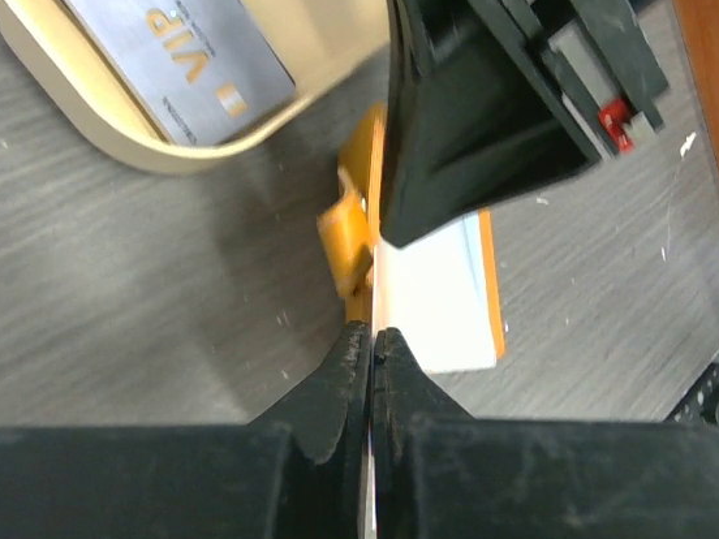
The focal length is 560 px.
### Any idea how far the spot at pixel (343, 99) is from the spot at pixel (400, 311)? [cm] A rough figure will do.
That's roughly 10 cm.

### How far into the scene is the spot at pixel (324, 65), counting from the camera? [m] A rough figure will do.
That's 0.24 m.

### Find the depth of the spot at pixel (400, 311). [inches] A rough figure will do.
It's 9 in away.

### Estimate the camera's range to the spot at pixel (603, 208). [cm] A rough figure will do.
34 cm, roughly.

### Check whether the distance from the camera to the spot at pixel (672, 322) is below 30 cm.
no

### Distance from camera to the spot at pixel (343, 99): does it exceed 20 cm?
yes

